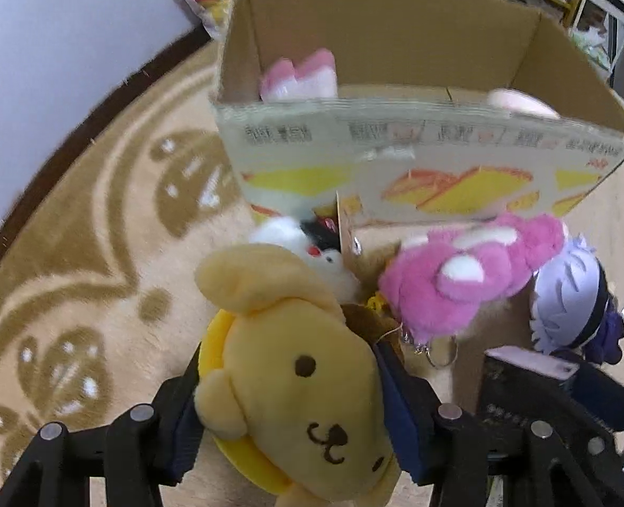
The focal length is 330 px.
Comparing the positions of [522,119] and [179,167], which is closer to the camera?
[522,119]

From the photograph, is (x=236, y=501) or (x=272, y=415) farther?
(x=236, y=501)

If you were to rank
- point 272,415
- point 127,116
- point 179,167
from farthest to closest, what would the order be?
point 127,116 → point 179,167 → point 272,415

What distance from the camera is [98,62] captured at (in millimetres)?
740

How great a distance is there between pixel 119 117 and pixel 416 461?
36.7 cm

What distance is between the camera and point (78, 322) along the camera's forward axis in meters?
0.186

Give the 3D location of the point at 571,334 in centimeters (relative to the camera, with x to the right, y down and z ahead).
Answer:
(15.4, 4.6, 14.4)

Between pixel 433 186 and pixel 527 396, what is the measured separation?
4.63 inches

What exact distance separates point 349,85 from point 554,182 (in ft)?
0.604

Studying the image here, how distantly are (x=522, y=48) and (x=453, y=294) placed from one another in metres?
0.250

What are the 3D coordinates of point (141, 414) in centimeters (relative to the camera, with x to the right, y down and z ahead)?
(-4.2, 4.0, 6.6)

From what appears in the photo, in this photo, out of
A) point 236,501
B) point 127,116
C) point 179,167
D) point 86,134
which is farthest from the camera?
point 86,134

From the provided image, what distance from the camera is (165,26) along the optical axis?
34.71 inches

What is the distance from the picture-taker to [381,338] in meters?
0.117

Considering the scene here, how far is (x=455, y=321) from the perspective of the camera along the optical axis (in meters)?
0.146

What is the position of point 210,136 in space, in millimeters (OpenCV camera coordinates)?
(-83, -98, 251)

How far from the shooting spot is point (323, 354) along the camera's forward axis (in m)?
0.089

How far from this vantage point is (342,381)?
3.46 inches

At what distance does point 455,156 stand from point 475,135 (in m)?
0.017

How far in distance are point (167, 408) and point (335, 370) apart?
0.157ft

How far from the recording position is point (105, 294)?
197 mm

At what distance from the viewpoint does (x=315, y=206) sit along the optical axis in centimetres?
18.2

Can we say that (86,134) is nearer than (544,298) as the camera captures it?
No
